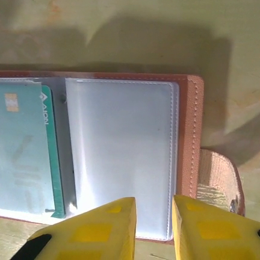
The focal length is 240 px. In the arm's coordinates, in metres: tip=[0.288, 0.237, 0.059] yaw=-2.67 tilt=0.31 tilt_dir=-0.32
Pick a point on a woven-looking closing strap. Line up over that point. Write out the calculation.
Woven-looking closing strap: pixel (220, 181)
Where the gripper would land: (167, 169)
Offset right in the picture ≈ 0.027 m
Offset up in the picture ≈ -0.011 m
Picture right, in the arm's axes = (cos(yaw), sin(yaw)) = (cos(-2.67), sin(-2.67)) = (-0.891, -0.454)
Picture up, in the arm's axes = (-sin(yaw), cos(yaw)) = (0.454, -0.891)
Move = offset right × picture right + offset up × picture up = 0.027 × (-0.891, -0.454) + (-0.011) × (0.454, -0.891) = (-0.029, -0.002) m
Goal = tip + move = (0.288, 0.237) + (-0.029, -0.002) = (0.259, 0.235) m
Length of the move = √((-0.029)² + (-0.002)²) = 0.029 m
Already lined up (within 0.02 m)? 0.029 ≥ 0.02, so no
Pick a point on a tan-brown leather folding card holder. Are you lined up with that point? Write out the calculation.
Tan-brown leather folding card holder: pixel (192, 133)
Where the gripper would land: (167, 169)
Offset right in the picture ≈ 0.012 m
Offset up in the picture ≈ 0.019 m
Picture right, in the arm's axes = (cos(yaw), sin(yaw)) = (cos(-2.67), sin(-2.67)) = (-0.891, -0.454)
Picture up, in the arm's axes = (-sin(yaw), cos(yaw)) = (0.454, -0.891)
Move = offset right × picture right + offset up × picture up = 0.012 × (-0.891, -0.454) + 0.019 × (0.454, -0.891) = (-0.002, -0.022) m
Goal = tip + move = (0.288, 0.237) + (-0.002, -0.022) = (0.286, 0.215) m
Length of the move = √((-0.002)² + (-0.022)²) = 0.022 m
Lined up (within 0.02 m)? 0.022 ≥ 0.02, so no
